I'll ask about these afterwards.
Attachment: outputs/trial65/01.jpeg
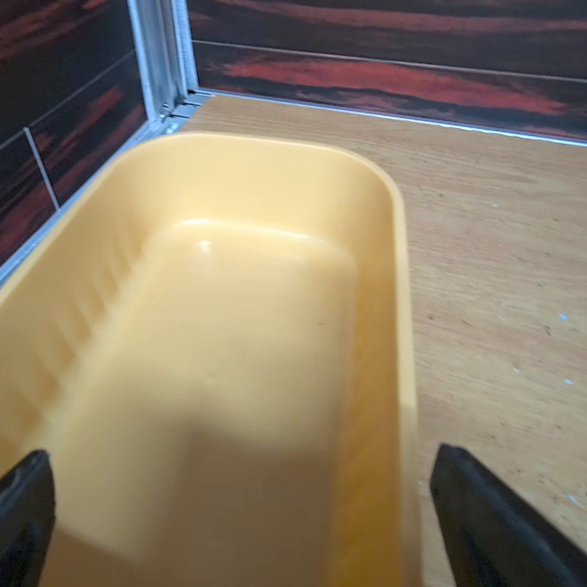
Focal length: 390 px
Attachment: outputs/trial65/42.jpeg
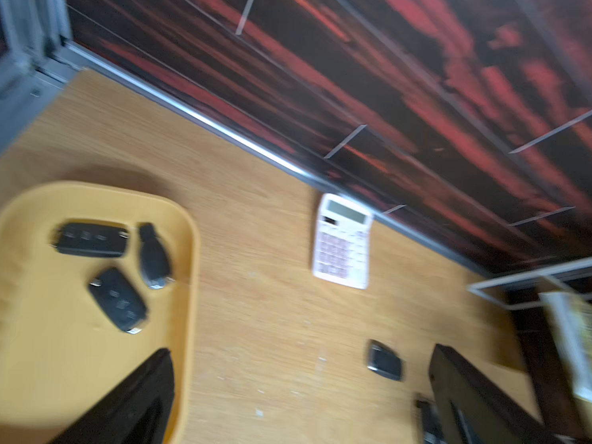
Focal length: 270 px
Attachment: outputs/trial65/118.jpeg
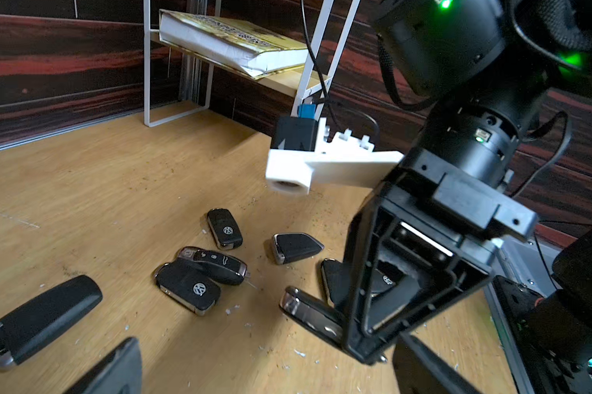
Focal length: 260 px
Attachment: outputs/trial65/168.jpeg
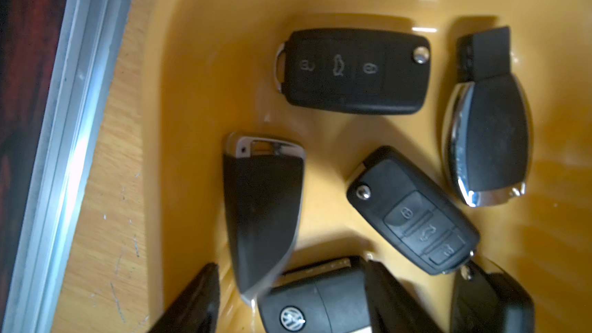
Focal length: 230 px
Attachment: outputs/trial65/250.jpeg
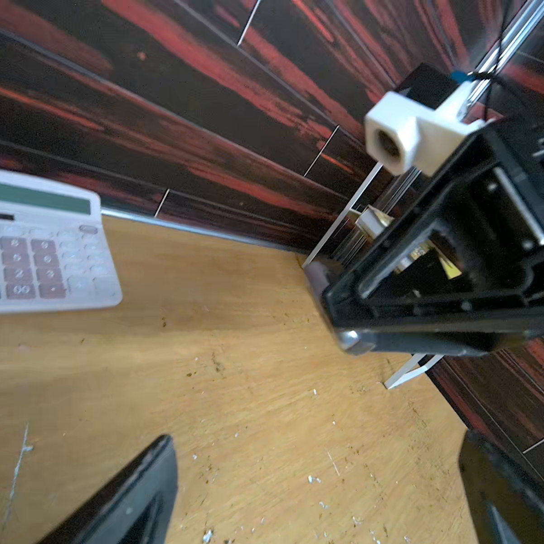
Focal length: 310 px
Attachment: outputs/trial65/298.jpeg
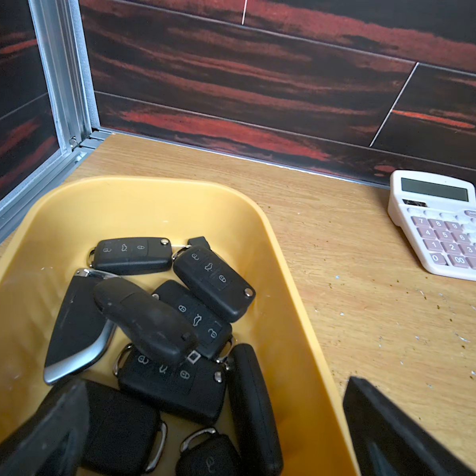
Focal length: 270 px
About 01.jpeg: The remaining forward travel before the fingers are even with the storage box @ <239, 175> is 18.5 centimetres.
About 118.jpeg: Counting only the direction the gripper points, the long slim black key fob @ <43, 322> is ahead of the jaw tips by 8.2 centimetres.
